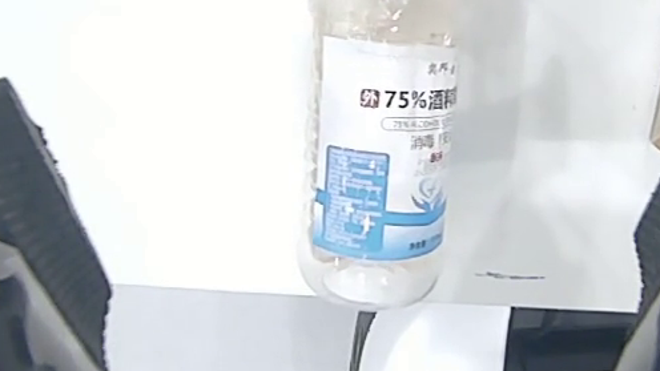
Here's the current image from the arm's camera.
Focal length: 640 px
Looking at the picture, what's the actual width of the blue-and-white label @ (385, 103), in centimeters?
approx. 5.2 cm
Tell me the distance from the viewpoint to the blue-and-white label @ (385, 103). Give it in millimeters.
approx. 246 mm
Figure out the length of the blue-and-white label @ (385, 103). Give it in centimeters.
approx. 8.7 cm
